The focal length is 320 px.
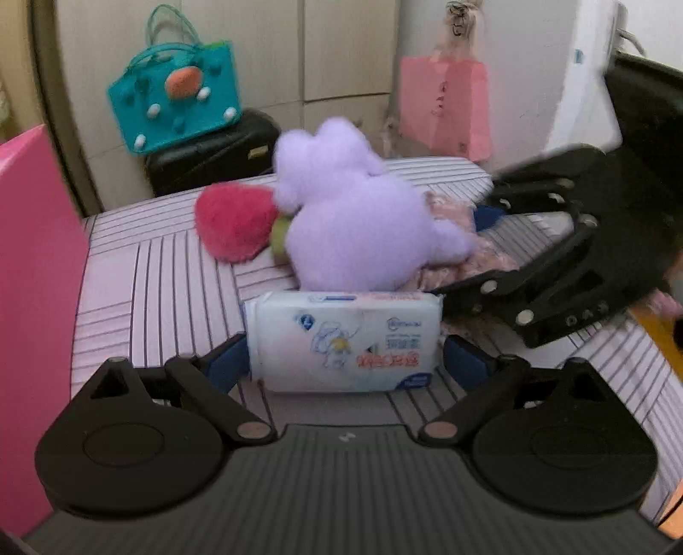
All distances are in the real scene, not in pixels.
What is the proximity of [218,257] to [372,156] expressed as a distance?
0.114 meters

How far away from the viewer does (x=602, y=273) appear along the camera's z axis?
0.317 feet

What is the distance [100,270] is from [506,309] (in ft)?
0.858

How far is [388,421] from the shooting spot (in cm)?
13.3

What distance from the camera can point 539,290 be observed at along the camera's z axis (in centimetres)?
11.8

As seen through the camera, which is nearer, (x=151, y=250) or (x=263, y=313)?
(x=263, y=313)

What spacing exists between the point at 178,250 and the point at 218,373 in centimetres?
13.7

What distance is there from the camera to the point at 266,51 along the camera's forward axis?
2.469ft

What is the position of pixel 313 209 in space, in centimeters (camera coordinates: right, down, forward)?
(-1.5, -2.6, 15.5)

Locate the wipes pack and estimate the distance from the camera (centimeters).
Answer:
(346, 340), 12.9 centimeters

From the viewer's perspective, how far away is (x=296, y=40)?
76.8cm

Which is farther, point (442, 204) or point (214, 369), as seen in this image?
point (442, 204)

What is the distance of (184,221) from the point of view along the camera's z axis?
23.0 centimetres

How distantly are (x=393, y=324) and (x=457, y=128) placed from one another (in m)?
0.744

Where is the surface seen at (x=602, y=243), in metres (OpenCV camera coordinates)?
(0.113, -0.008, 0.106)

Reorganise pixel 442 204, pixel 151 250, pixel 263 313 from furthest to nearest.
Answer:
pixel 151 250
pixel 442 204
pixel 263 313

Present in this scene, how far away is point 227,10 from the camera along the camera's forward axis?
0.611 m

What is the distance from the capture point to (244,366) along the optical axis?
0.401ft
